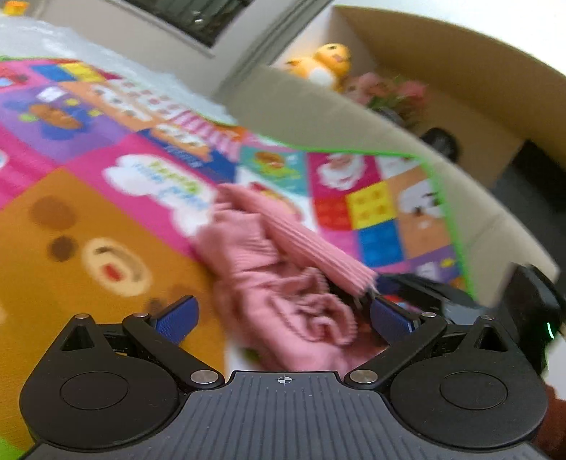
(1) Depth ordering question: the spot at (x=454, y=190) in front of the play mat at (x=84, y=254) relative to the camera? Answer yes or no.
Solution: No.
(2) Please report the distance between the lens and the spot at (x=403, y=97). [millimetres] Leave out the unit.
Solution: 782
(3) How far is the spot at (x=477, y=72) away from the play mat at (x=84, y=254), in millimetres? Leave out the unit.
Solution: 1288
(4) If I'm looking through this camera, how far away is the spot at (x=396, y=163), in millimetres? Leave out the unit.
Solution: 572
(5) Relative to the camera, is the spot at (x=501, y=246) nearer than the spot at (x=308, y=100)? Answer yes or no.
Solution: Yes.
